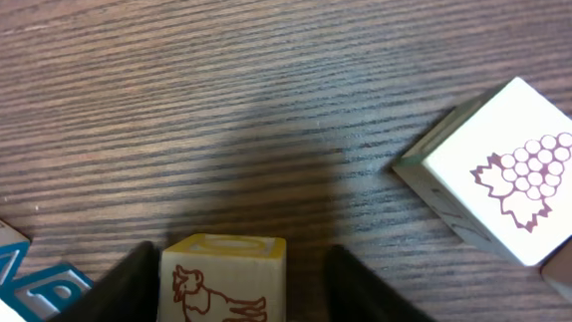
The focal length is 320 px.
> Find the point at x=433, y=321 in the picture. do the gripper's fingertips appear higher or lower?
higher
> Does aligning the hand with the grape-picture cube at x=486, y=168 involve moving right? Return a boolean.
true
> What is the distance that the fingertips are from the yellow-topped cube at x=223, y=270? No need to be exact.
2 cm
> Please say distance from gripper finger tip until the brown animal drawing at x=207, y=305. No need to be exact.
2 cm
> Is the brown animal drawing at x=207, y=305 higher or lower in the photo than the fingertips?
lower
